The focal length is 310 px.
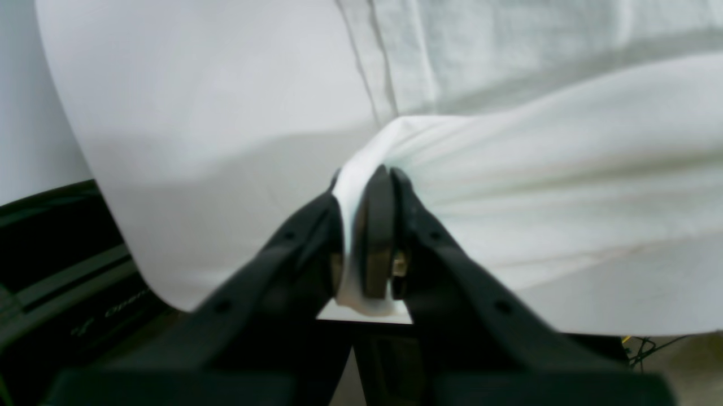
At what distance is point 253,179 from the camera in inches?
8.94

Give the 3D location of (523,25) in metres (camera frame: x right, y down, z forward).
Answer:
(0.069, -0.080, 0.135)

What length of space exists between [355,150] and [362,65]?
0.047 metres

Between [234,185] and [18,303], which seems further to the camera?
[18,303]

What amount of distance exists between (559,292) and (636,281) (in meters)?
0.036

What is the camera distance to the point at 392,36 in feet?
0.518

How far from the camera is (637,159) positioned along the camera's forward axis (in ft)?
0.441

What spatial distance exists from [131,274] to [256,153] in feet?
3.445

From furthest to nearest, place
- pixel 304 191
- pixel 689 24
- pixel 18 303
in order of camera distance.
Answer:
pixel 18 303 → pixel 304 191 → pixel 689 24

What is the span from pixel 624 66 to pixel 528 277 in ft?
0.346

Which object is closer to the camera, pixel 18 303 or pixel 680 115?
pixel 680 115

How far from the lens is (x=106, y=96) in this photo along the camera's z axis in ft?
0.825

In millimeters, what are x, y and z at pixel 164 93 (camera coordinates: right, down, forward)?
(-154, -85, 231)

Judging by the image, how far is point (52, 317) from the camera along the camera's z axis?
2.654ft

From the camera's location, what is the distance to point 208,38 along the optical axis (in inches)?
7.95

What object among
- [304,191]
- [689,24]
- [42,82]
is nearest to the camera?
[689,24]

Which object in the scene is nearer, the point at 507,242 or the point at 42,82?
the point at 507,242

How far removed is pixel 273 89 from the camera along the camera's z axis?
0.643 feet

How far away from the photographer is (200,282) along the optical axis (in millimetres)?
293

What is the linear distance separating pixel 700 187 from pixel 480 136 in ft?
0.320

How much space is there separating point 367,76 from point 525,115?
0.276 ft

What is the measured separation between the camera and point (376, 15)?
0.518 ft

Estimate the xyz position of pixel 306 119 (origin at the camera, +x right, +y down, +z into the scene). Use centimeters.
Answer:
(-3.8, -5.5, 19.3)
